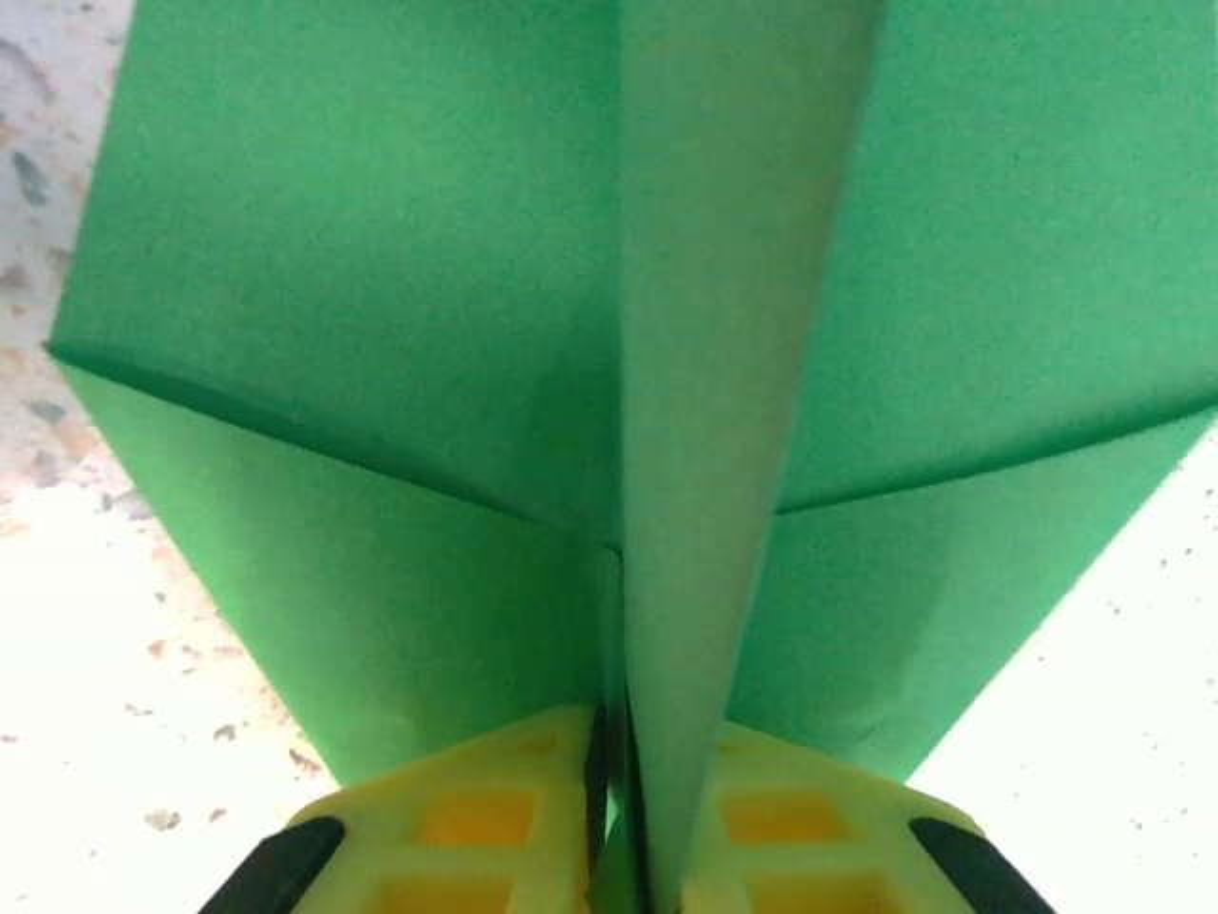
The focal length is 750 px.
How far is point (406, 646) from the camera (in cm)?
8.1
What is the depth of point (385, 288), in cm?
7.0
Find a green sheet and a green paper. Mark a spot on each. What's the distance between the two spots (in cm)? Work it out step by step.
Green sheet: pixel (442, 337), depth ≈ 7.3 cm
Green paper: pixel (400, 655), depth ≈ 8.2 cm
Offset in the image plane ≈ 3.4 cm
Depth offset = 8.2 - 7.3 = 0.9 cm
Distance = √(offset in the image plane² + depth offset²) = √(3.4² + 0.9²) = 3.5 cm
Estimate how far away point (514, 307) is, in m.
0.07
